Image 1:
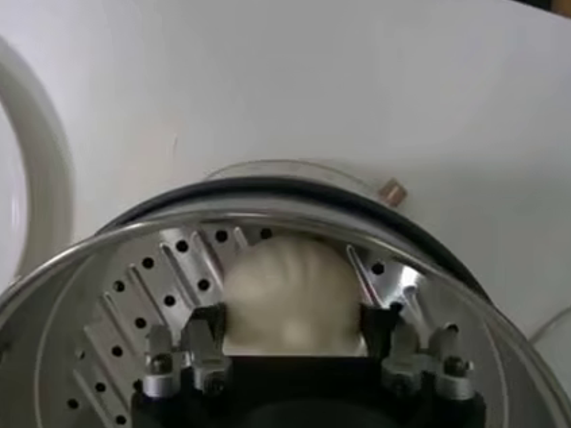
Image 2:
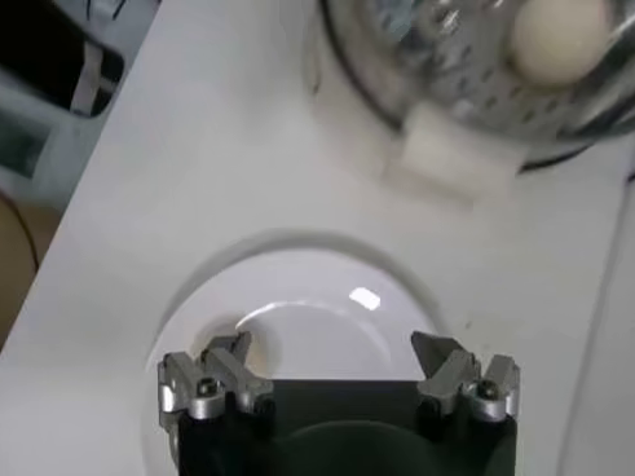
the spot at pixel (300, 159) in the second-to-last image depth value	0.380 m
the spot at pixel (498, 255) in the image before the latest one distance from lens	0.391 m
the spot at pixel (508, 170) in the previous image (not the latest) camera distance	0.375 m
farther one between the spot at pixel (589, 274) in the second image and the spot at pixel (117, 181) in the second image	the spot at pixel (589, 274) in the second image
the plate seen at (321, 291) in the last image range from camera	0.446 m
